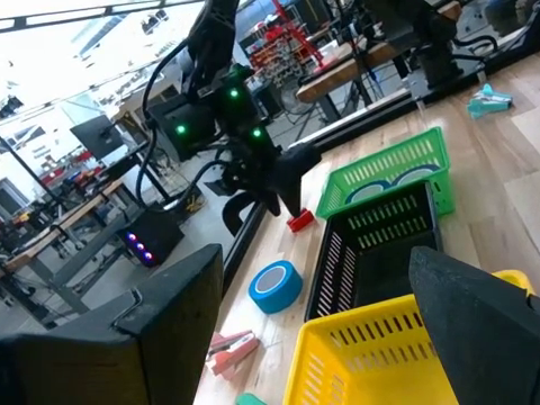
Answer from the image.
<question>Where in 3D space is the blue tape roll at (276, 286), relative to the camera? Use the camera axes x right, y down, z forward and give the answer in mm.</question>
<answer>(-13, 90, 408)</answer>
